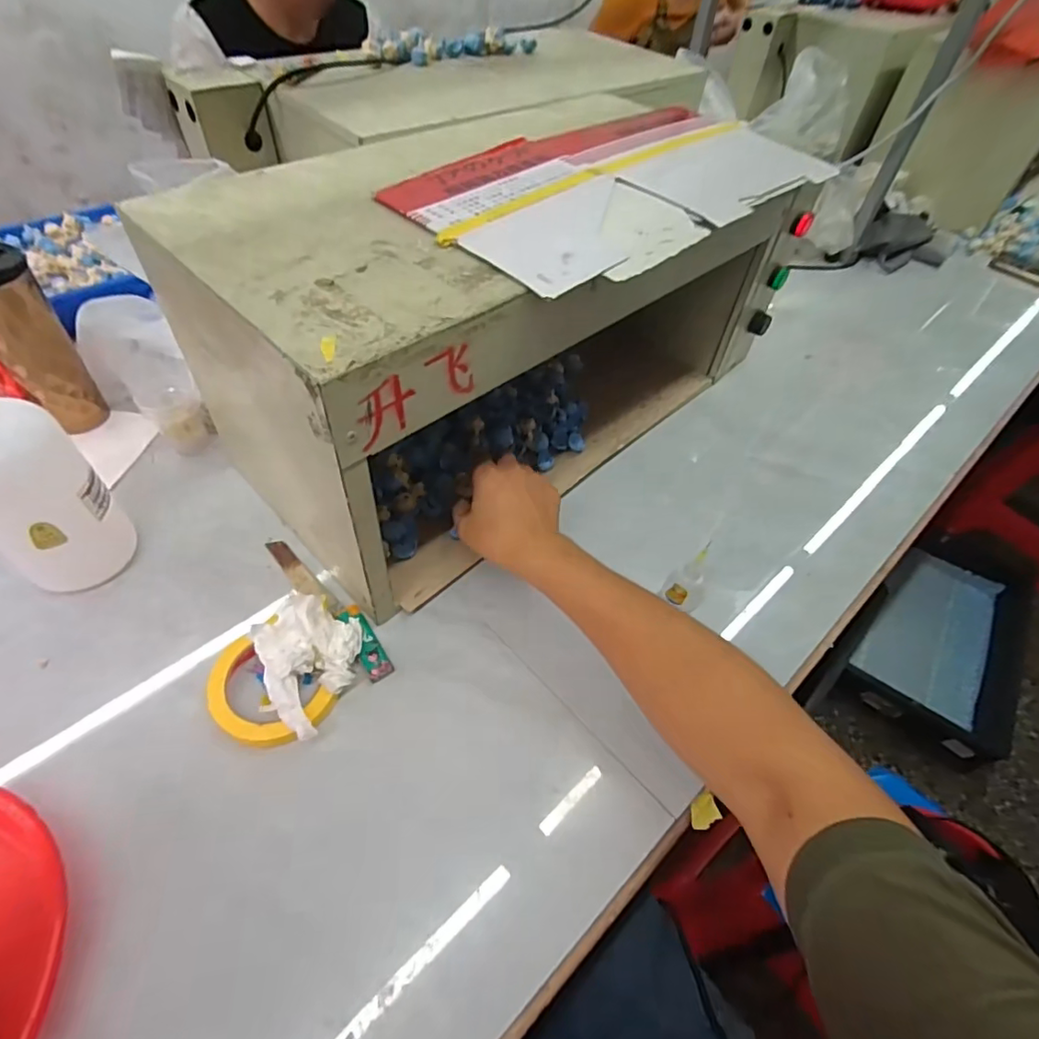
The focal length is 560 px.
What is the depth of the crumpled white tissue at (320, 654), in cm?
48.2
